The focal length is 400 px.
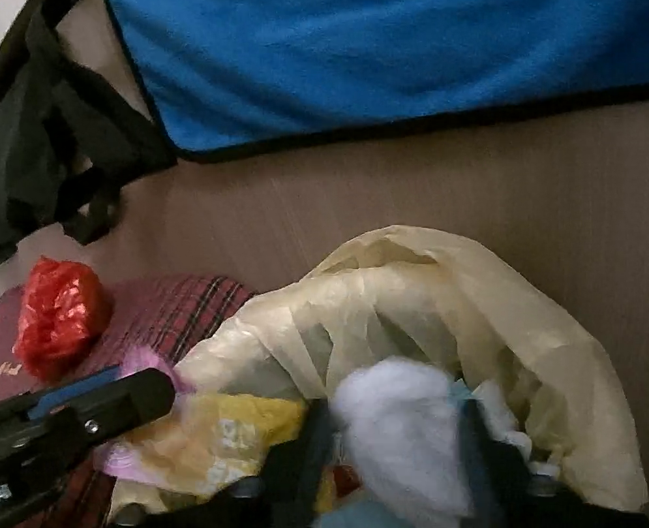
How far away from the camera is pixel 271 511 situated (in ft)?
0.234

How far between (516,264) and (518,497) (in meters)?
0.163

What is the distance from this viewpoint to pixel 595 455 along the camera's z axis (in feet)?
0.292

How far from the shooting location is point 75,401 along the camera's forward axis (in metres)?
0.110

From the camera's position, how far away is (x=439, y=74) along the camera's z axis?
6.01 inches

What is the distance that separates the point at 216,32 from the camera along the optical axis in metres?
0.175

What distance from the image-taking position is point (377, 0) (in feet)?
0.473

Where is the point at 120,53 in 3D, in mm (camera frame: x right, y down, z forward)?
(-142, -142, 217)

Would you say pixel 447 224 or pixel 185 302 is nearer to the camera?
pixel 447 224

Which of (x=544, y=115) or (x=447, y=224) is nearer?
(x=544, y=115)

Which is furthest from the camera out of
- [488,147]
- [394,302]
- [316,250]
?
[316,250]

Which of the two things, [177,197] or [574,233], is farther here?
[177,197]

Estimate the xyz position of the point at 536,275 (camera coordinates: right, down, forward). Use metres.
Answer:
(0.120, 0.004, 0.205)

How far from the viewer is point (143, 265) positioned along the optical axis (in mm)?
352

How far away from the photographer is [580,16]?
11.2 cm

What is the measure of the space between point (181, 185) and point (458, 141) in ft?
0.619

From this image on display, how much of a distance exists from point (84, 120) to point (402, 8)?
0.196 meters

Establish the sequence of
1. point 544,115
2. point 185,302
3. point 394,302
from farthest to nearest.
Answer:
point 185,302 > point 394,302 > point 544,115

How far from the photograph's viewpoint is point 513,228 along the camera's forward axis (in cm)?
19.5

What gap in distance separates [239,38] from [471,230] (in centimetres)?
15.9

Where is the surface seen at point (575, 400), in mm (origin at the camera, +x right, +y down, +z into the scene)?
(82, 44, 107)

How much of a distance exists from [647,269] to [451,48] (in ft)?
0.525

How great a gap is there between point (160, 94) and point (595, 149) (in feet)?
0.782
